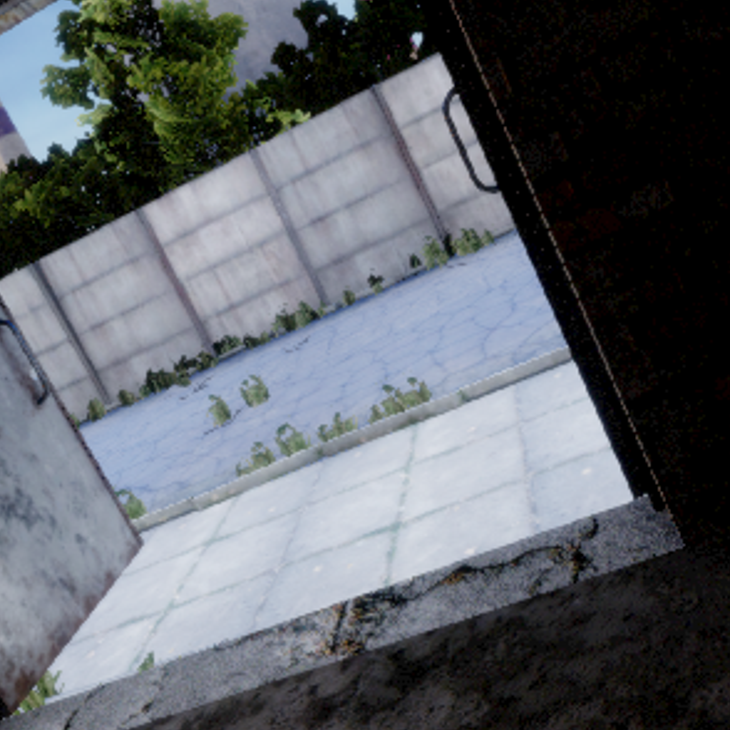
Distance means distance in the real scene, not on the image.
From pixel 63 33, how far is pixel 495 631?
765 inches

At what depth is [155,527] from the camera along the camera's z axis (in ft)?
27.5

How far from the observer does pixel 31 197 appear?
1964 cm

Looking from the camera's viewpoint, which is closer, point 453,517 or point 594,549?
point 594,549

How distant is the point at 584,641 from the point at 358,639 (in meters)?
0.69

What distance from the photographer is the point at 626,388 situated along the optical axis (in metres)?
1.88

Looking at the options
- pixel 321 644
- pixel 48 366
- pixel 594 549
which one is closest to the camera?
pixel 594 549

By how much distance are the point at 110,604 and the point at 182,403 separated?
8069 mm

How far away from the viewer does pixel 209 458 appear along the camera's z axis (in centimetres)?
1006

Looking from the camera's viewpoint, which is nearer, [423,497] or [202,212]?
[423,497]

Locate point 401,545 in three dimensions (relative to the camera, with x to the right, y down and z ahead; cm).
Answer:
(25, 123, 546)

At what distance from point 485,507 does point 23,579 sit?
313 centimetres

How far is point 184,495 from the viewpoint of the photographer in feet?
29.6

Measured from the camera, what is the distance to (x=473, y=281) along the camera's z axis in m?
12.9

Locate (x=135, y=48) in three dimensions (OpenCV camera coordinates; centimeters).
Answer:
(-569, -784, 1946)

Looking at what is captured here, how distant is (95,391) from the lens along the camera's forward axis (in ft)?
61.0

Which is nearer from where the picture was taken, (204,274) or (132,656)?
(132,656)

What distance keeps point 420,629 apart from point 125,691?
1091 mm

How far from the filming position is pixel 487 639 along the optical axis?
6.56 ft

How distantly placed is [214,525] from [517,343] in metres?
3.66

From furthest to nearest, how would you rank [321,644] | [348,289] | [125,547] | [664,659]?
[348,289]
[125,547]
[321,644]
[664,659]

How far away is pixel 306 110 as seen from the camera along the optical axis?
18.8 meters

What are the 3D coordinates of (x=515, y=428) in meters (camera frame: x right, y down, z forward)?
(1.21, 0.51, 6.43)
